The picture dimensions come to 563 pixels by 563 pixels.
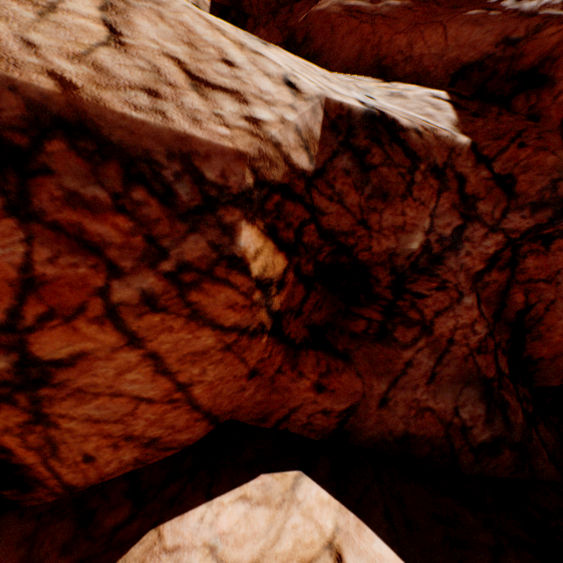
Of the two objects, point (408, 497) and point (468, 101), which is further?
point (468, 101)

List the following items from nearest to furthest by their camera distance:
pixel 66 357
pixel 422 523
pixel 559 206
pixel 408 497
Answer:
pixel 66 357, pixel 422 523, pixel 408 497, pixel 559 206

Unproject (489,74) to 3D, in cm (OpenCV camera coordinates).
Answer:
(465, -463, 630)

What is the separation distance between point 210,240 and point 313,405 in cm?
310

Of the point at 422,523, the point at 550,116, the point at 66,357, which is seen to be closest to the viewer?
the point at 66,357

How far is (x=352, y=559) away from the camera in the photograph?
2.91m

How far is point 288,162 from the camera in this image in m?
3.72

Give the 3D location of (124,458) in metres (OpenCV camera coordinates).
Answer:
(-2.07, 2.34, 3.71)

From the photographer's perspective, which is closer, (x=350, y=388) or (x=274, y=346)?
(x=274, y=346)

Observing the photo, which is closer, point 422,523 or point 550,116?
point 422,523

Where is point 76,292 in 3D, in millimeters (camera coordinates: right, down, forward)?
(-2041, 109, 2797)

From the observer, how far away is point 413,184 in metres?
4.86

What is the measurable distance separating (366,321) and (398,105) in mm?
4307

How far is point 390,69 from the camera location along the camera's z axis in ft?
25.4

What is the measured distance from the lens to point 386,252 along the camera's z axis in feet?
15.4

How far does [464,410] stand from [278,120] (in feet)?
17.6

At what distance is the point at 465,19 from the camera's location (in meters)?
6.95

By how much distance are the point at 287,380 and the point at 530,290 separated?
464 centimetres

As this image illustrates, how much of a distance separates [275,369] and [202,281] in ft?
6.42

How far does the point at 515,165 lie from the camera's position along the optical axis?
524cm

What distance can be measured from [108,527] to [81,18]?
19.5 feet

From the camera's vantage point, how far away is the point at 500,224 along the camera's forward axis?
515cm

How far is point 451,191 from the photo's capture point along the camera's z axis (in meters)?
5.04
